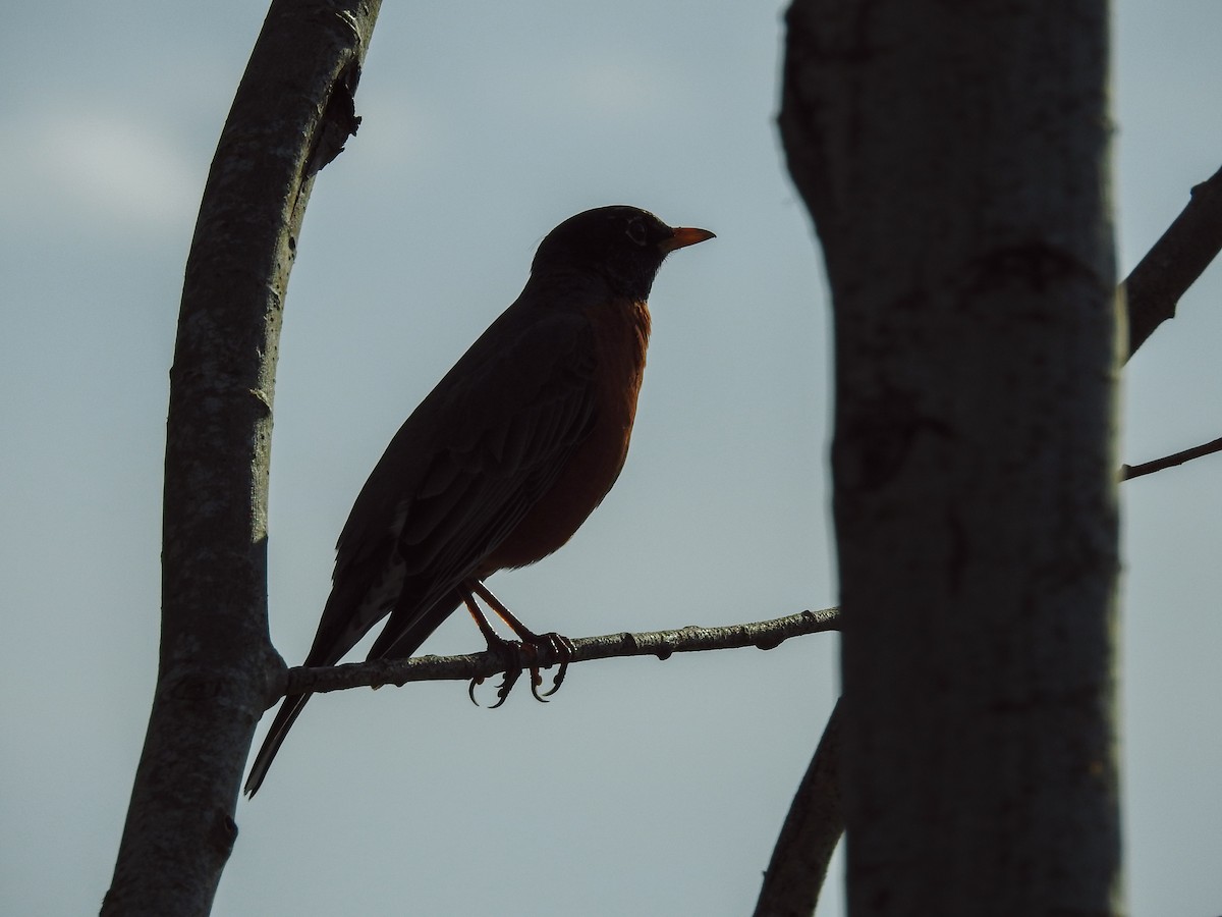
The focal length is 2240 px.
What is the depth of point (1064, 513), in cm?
35.9
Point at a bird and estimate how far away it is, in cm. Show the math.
Location: (499, 450)
Opposite edges: (255, 793), (660, 220)
Apparent span = sqrt((660 - 255)^2 + (793 - 220)^2) = 702 px
Real span ≈ 24.1 cm
Depth = focal length * real span / apparent span = 2240 * 24.1 / 702 = 76.9 cm
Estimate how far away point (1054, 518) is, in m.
0.359
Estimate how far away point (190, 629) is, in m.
0.510
